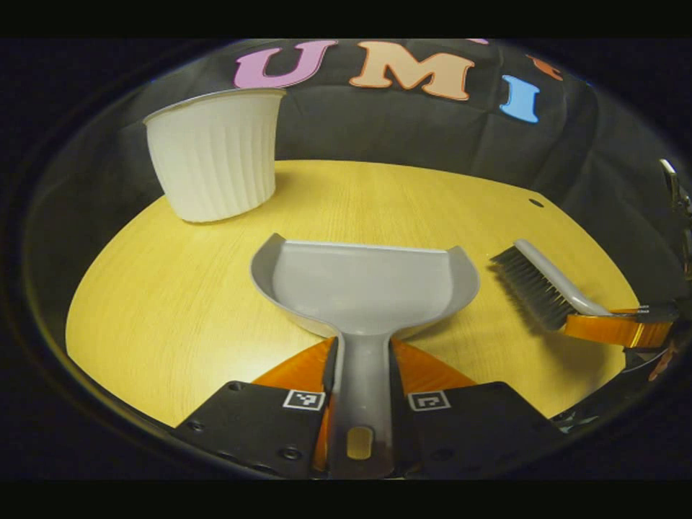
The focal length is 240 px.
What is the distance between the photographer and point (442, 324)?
16.5 cm

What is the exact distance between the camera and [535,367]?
12.2 centimetres

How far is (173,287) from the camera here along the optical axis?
185 mm

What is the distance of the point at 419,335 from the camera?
0.158 m

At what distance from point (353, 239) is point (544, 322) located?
0.696 ft

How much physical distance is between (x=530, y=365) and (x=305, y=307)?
0.643 feet

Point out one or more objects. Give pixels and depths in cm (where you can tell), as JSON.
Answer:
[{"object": "grey dustpan", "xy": [367, 288], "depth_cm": 18.6}, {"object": "small grey broom", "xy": [540, 285], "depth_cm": 15.3}, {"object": "white ribbed garbage bin", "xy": [215, 154]}, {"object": "yellow desktop", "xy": [194, 303], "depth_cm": 17.4}]

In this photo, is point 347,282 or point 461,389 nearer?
point 461,389

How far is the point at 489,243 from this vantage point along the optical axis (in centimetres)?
25.9

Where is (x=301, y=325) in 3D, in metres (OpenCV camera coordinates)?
(-0.030, 0.050, 0.147)

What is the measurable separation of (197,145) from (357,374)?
27.0cm

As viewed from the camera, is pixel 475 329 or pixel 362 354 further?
pixel 475 329

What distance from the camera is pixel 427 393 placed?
6.8 centimetres

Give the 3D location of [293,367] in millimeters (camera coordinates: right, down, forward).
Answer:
(-27, 59, 98)

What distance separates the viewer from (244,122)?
0.616 ft

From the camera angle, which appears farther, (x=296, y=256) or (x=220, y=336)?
(x=296, y=256)

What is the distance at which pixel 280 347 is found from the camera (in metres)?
0.149

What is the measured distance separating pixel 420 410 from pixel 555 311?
16.3 cm
